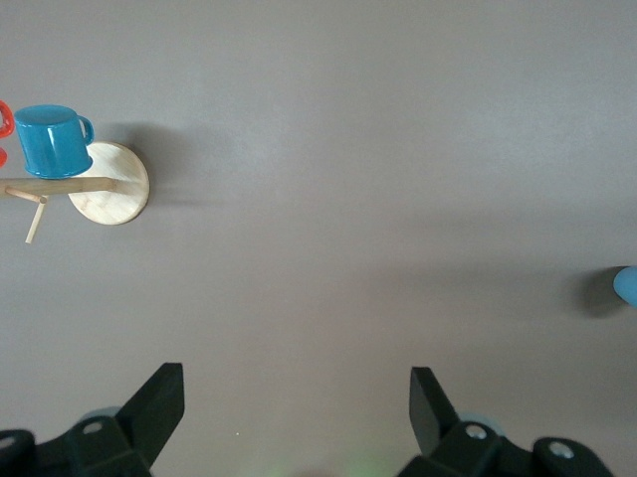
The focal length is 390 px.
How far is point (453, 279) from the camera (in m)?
0.63
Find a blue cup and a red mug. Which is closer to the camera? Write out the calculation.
Blue cup: pixel (54, 141), depth ≈ 45.4 cm
Red mug: pixel (5, 129), depth ≈ 39.0 cm
Compare the depths: 39.0 < 45.4
Answer: red mug
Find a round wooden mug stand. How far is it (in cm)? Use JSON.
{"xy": [109, 194], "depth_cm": 60.6}
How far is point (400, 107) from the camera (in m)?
0.58
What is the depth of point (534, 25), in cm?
55.5
